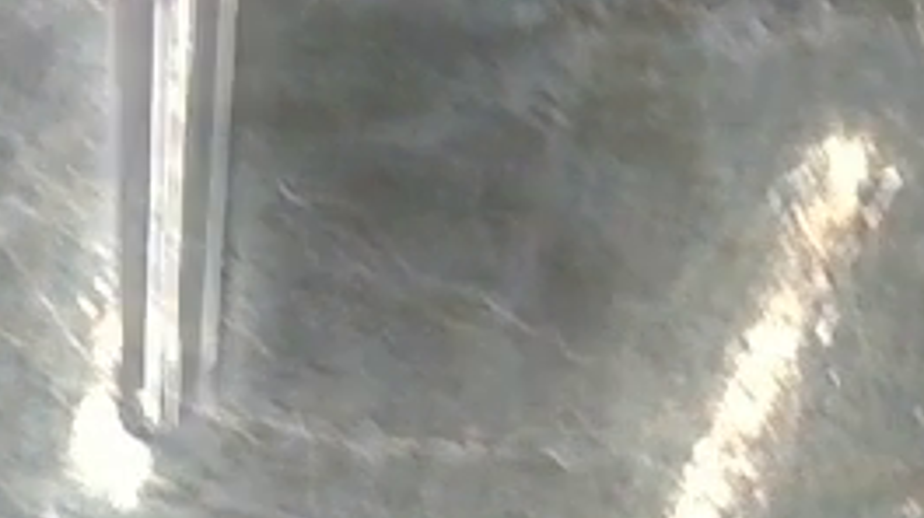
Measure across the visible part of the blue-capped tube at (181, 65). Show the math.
True size ≈ 1.4 cm
Endpoints: (118, 63), (234, 67)
Size in pixels = √((234 - 118)² + (67 - 63)²) = 116 px
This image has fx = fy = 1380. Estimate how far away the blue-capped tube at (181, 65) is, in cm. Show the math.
Depth = focal length × true size / size in pixels = 1380 × 1.4 / 116 = 16.7 cm
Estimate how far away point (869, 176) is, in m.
0.170
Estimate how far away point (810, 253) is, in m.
0.174
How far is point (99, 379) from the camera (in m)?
0.180
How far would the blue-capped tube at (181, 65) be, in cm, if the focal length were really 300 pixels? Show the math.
Depth = focal length × true size / size in pixels = 300 × 1.4 / 116 = 3.6 cm
